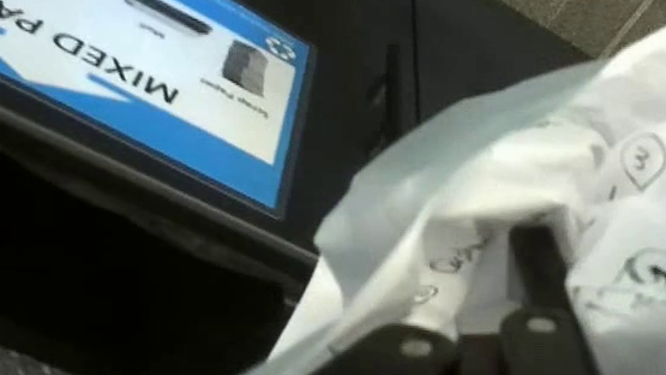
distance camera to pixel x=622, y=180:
138 millimeters
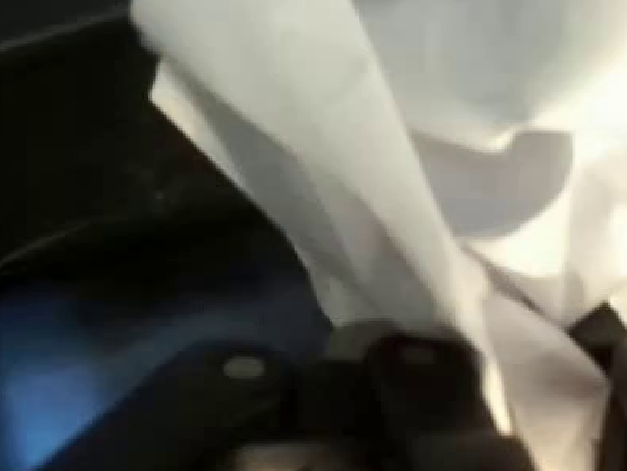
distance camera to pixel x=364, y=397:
122 millimeters
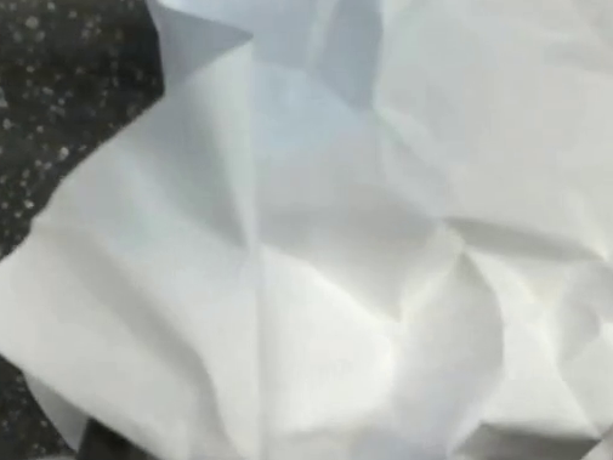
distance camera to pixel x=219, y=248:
124 millimeters
